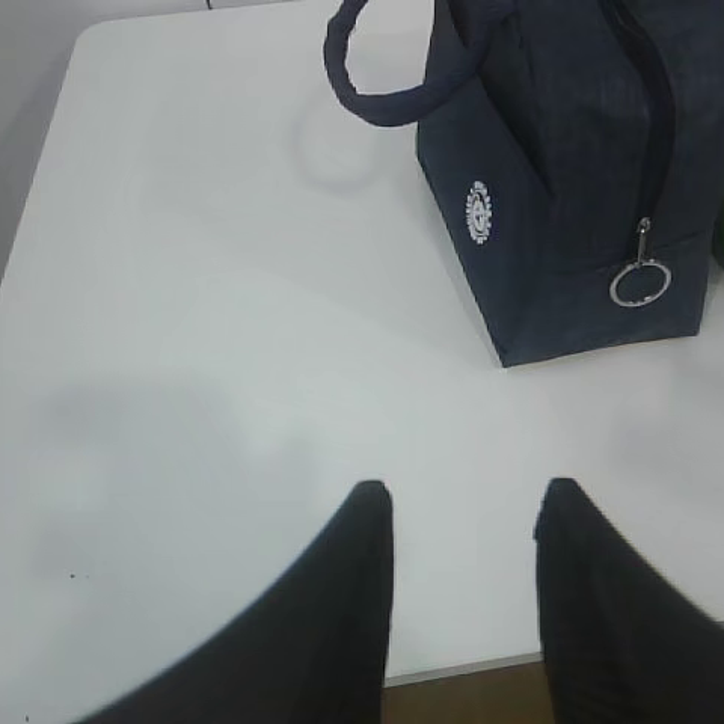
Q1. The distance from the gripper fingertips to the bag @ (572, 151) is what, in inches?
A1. About 9.6 in.

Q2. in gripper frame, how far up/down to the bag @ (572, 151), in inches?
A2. Up 1.2 in.

